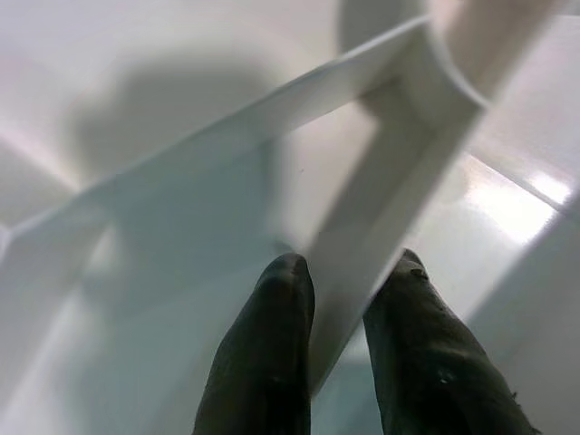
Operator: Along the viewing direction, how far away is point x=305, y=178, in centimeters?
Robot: 12.0 cm.
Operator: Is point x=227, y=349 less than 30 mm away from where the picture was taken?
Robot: No.
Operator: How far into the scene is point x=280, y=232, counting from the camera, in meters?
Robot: 0.118 m.
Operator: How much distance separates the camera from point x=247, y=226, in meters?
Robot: 0.121 m.
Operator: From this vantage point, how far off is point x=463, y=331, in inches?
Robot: 2.6 in.
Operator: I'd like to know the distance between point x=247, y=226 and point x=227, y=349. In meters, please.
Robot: 0.052 m.
